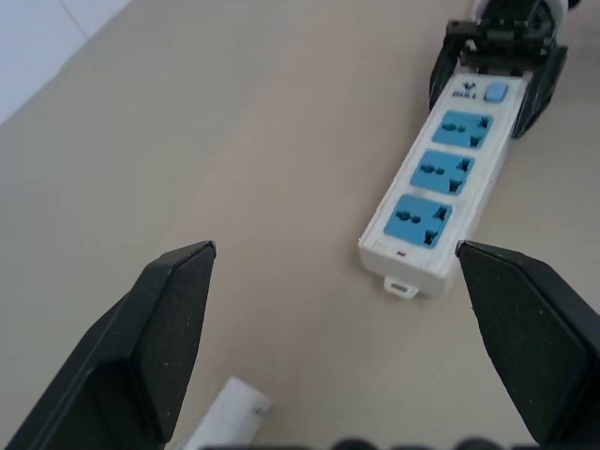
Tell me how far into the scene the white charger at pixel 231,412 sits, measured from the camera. 22.0 cm
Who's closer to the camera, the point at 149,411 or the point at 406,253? the point at 149,411
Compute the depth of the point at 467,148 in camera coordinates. 25.4 cm
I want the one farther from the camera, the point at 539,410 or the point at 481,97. the point at 481,97
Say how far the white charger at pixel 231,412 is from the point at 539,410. 19.0 cm
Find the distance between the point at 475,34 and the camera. 28.6 cm
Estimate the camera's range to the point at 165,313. 6.9 cm
